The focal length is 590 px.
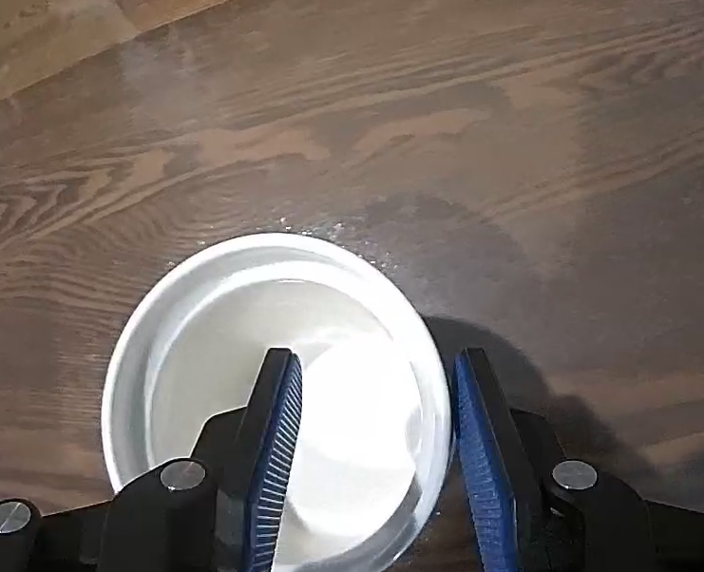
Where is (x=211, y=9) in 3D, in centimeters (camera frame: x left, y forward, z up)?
(6.9, 25.4, 13.2)

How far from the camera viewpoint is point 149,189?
0.757ft

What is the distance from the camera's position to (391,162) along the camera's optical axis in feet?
0.656

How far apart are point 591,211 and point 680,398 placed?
0.065m

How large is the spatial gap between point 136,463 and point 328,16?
18.9 centimetres

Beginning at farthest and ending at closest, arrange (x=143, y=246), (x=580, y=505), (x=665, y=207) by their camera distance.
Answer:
(x=143, y=246), (x=665, y=207), (x=580, y=505)

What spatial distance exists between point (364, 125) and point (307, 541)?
14.2cm

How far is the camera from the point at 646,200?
0.169m

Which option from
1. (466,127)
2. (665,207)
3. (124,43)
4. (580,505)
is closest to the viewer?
(580,505)

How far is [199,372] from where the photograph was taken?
154 millimetres

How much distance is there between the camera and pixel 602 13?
0.191 metres

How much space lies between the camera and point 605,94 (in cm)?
18.2

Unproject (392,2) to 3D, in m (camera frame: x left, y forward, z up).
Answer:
(-0.016, 0.221, 0.117)

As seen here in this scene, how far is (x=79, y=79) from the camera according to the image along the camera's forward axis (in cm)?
27.0

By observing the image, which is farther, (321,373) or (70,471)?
(70,471)

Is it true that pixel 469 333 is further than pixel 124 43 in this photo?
No

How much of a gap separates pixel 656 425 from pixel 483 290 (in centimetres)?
6.8

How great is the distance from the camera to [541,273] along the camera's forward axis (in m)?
0.174

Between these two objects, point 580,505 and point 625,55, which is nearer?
point 580,505

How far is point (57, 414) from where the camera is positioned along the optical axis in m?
0.214

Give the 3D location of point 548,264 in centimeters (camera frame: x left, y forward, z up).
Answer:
(-6.1, 17.4, 0.6)

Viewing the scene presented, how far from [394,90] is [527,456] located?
0.156 metres

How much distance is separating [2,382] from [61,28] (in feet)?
0.675
